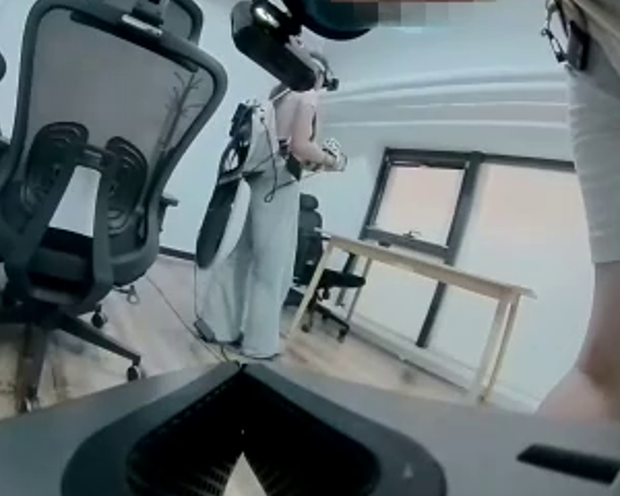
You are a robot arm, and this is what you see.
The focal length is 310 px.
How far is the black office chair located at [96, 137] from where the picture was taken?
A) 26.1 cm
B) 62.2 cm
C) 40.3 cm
B
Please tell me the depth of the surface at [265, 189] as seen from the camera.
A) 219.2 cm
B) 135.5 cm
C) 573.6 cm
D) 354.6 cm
B
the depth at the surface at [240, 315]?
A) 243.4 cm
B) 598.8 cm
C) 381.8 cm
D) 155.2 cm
D
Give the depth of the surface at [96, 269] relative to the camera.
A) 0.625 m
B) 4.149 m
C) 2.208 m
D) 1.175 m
A
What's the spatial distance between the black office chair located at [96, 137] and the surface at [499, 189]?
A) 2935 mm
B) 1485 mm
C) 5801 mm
A
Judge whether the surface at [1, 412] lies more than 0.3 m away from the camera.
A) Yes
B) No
A
